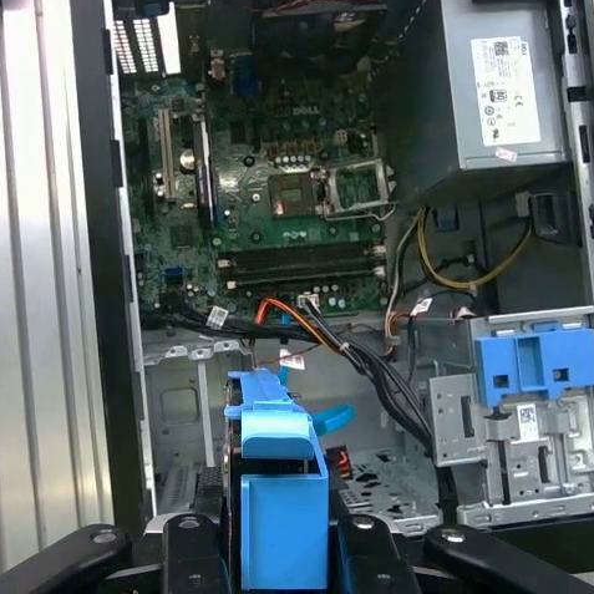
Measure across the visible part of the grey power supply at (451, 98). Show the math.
True size ~ 15.2 cm
Edges: (379, 107), (557, 85)
Size in pixels = sqrt((557 - 379)**2 + (107 - 85)**2) = 179 px
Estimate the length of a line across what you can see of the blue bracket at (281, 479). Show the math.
True size ~ 2.0 cm
Edges: (242, 483), (326, 476)
Size in pixels = sqrt((326 - 242)**2 + (483 - 476)**2) = 84 px
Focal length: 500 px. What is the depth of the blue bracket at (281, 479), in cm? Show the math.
Distance from the camera = focal length * true size / size in pixels = 500 * 2.0 / 84 = 11.9 cm
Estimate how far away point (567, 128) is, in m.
0.35
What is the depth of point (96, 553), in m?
0.10
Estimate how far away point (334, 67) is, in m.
0.44
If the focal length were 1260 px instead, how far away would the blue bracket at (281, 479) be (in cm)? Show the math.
Distance from the camera = focal length * true size / size in pixels = 1260 * 2.0 / 84 = 30.0 cm
